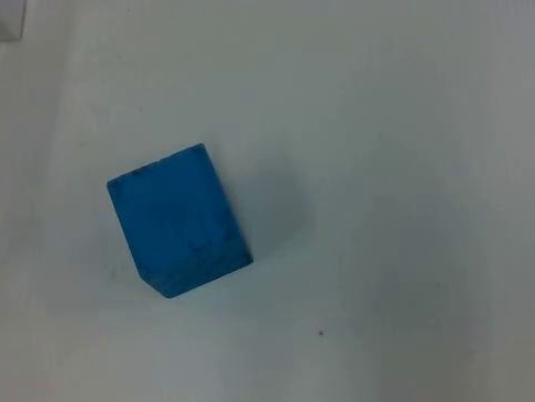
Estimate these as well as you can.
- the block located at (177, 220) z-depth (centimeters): 30.3
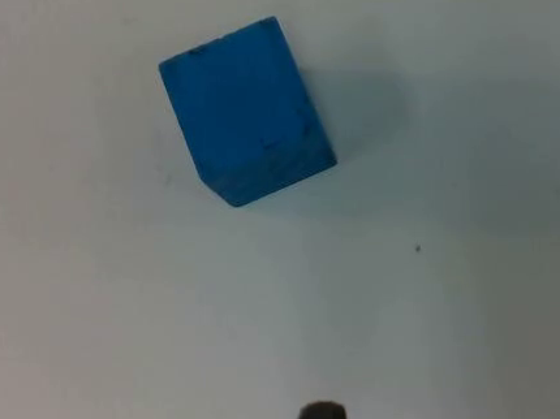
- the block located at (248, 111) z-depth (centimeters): 29.5
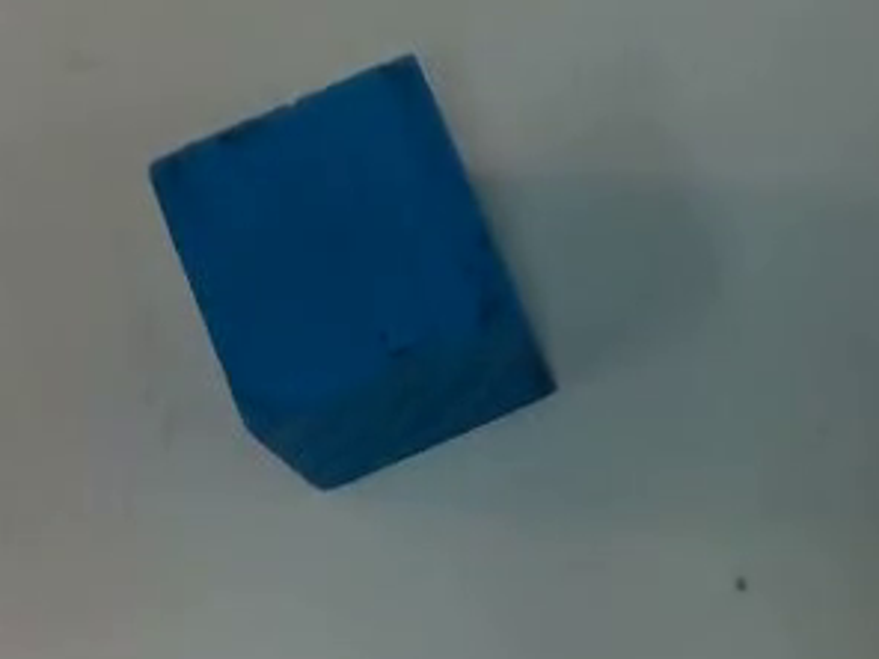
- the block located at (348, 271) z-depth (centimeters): 29.6
